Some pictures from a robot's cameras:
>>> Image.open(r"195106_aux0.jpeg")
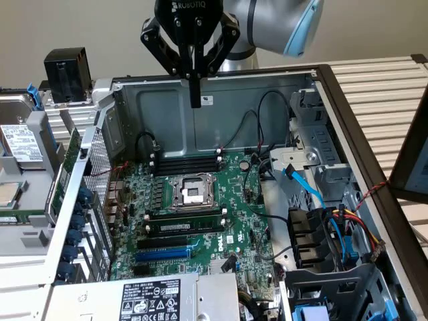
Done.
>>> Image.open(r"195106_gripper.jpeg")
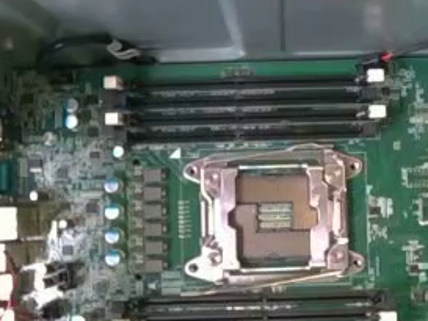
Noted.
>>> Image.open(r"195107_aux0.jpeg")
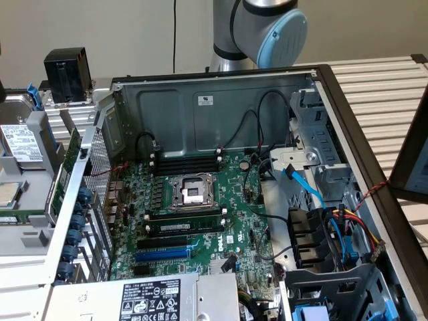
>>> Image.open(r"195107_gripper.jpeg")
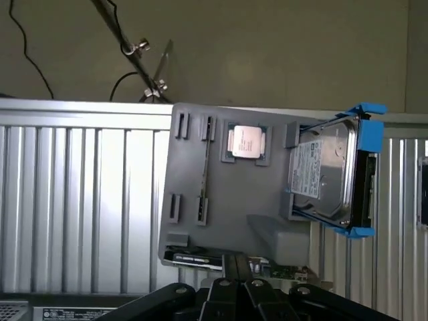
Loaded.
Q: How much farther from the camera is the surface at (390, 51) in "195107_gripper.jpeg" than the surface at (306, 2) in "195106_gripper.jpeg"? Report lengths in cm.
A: 103.7
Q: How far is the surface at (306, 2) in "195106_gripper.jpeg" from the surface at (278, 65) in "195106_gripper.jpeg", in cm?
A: 9.7
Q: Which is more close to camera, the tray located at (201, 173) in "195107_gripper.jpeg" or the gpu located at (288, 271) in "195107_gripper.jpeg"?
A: gpu
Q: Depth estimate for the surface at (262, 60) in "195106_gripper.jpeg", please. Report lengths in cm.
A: 36.0
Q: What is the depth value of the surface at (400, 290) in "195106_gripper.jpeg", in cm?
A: 34.2
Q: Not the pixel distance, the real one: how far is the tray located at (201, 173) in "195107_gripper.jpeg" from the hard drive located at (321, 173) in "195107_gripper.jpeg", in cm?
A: 15.6
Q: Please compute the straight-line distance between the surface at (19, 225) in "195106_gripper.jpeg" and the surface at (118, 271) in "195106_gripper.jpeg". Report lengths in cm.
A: 6.0
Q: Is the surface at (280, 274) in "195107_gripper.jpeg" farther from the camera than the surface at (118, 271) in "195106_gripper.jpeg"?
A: no
